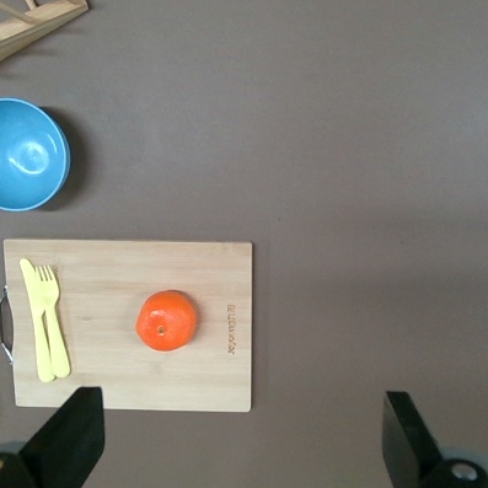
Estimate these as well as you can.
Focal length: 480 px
Would the orange @ [167, 321] go between two walls 20 cm apart? Answer in JSON.
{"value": true}
Please report the distance between the lens and the orange @ [167, 321]. In cm, please. Answer in JSON.
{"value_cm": 58.4}
Before the grasp: does the cutting board @ [107, 278] fit within a 70 cm grip aperture? Answer in JSON.
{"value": true}
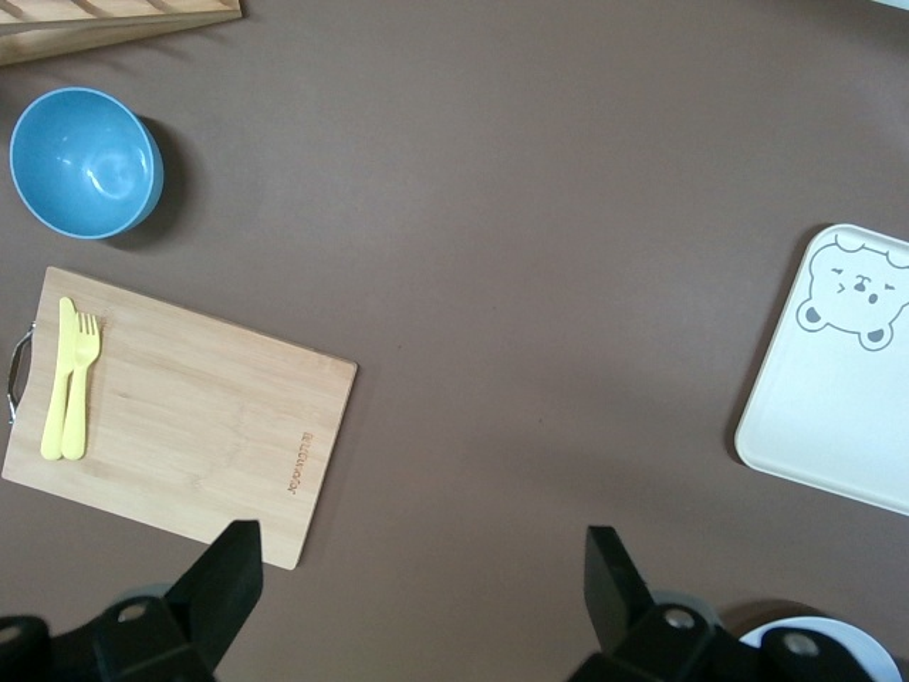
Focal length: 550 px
Please report the distance between the lens and the cutting board @ [216, 415]. In cm, please. Answer in JSON.
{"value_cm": 57.2}
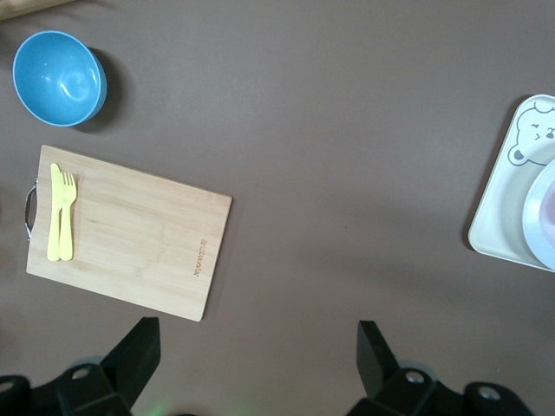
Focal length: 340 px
Please report the distance between the lens and the plate @ [538, 212]. In cm, please. Answer in JSON.
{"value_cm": 55.2}
